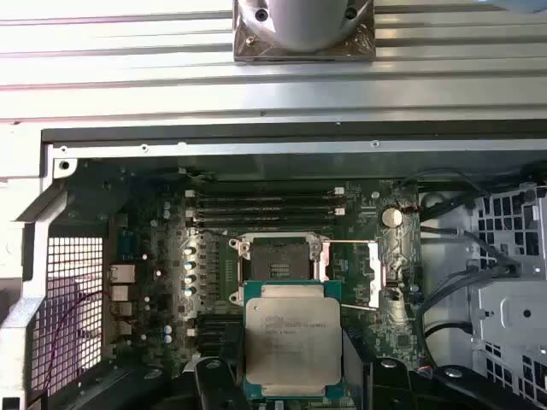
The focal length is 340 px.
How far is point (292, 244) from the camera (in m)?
0.343
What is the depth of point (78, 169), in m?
0.214
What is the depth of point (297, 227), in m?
0.346
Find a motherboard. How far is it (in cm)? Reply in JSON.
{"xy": [197, 241], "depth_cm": 34.7}
